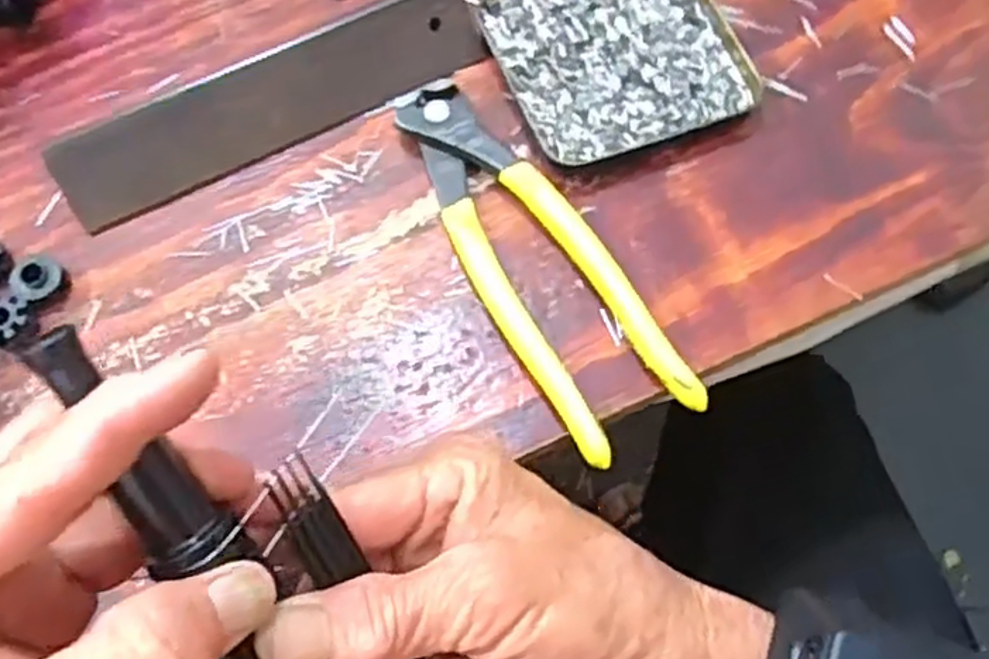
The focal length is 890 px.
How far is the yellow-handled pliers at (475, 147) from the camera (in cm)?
33.9
